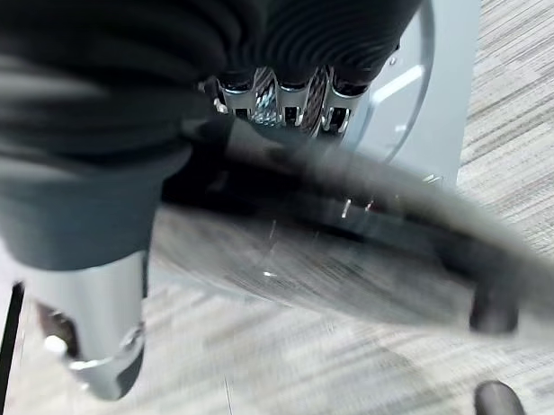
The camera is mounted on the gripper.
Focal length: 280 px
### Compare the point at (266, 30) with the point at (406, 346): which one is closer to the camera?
point at (266, 30)

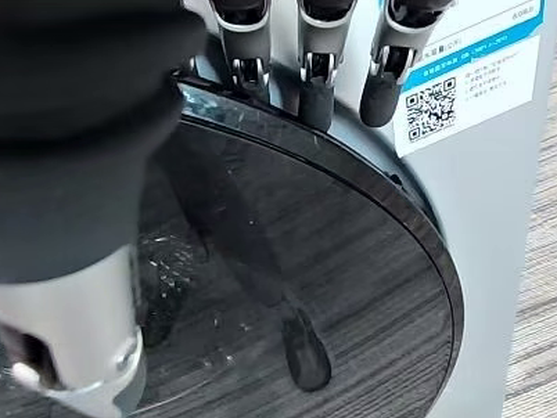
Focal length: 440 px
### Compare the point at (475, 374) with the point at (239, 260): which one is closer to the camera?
point at (239, 260)

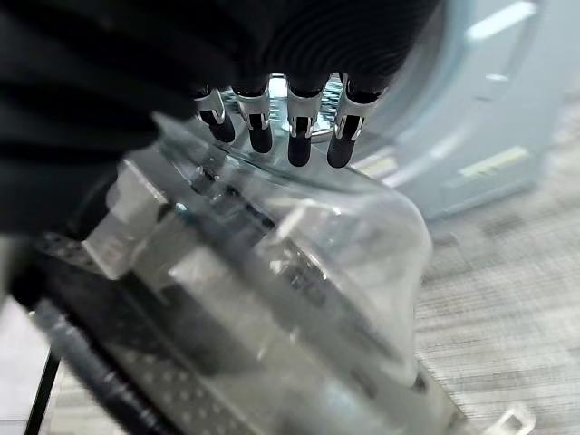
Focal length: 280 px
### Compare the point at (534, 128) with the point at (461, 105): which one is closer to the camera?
point at (461, 105)

